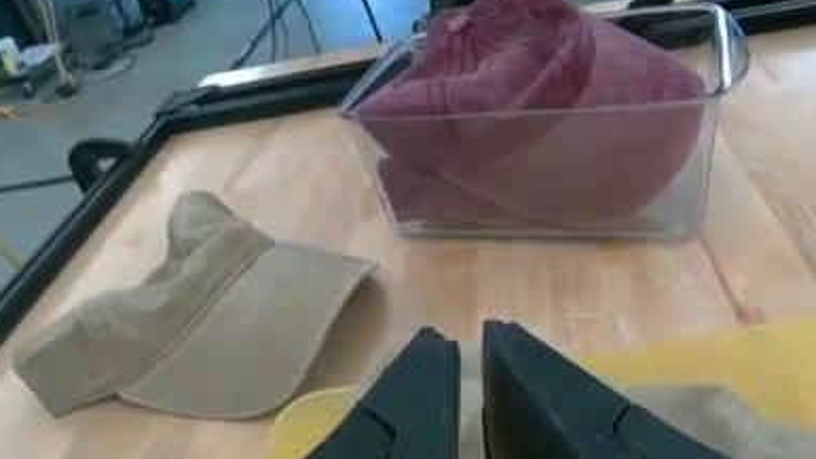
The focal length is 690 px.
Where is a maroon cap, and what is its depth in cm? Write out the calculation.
Location: (508, 159)
Edge pixels: (424, 47), (631, 215)
Span in the image = sqrt((631 - 424)^2 + (215 - 47)^2) = 267 px
Physical span: about 18.0 cm
Depth = focal length * physical span / span in the image = 690 * 18.0 / 267 = 46.5 cm
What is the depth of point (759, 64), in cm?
59.9
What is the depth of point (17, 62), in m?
3.982
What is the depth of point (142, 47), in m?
4.431
